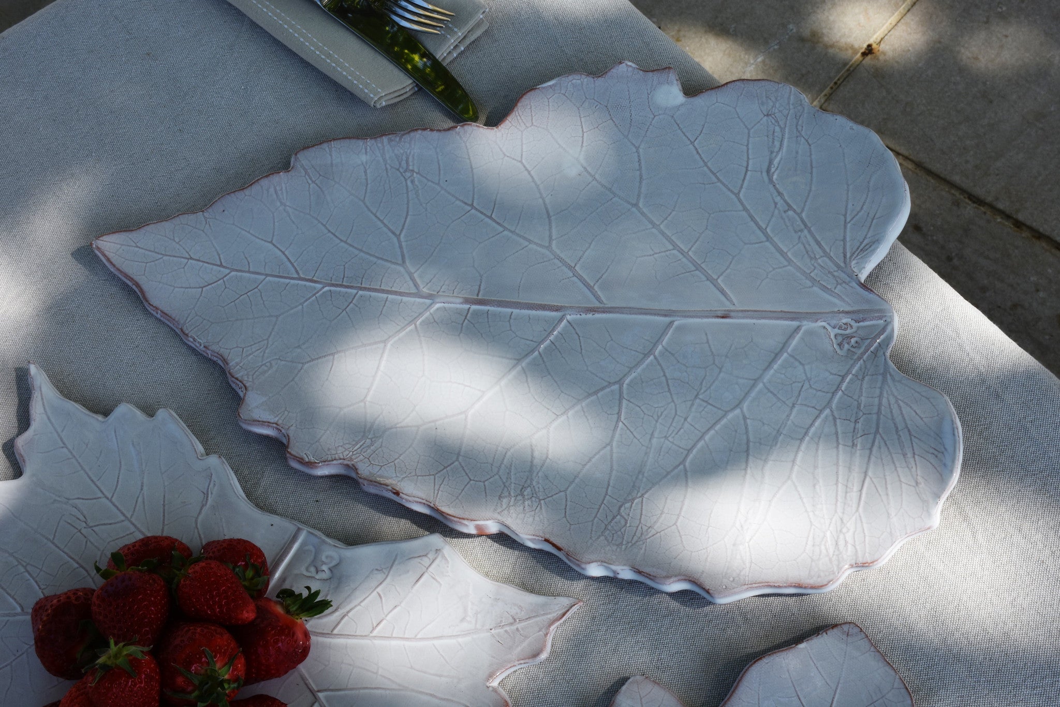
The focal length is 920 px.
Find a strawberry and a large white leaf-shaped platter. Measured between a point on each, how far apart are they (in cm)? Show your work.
Strawberry: pixel (279, 634), depth ≈ 38.9 cm
Large white leaf-shaped platter: pixel (584, 332), depth ≈ 44.6 cm
Difference across the image ≈ 18.5 cm
Depth difference = 44.6 - 38.9 = 5.7 cm
Total distance = √(difference across the image² + depth difference²) = √(18.5² + 5.7²) = 19.4 cm
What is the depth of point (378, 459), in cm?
43.4
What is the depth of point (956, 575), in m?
0.43
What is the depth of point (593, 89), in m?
0.49
